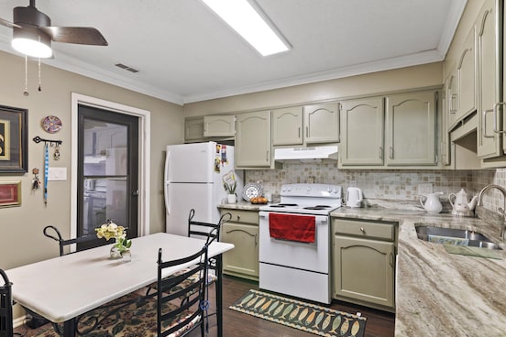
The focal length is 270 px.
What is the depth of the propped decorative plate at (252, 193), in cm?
366.6
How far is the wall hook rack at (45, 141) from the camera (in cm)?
242.0
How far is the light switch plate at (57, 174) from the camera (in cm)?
250.2
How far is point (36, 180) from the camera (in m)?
2.359
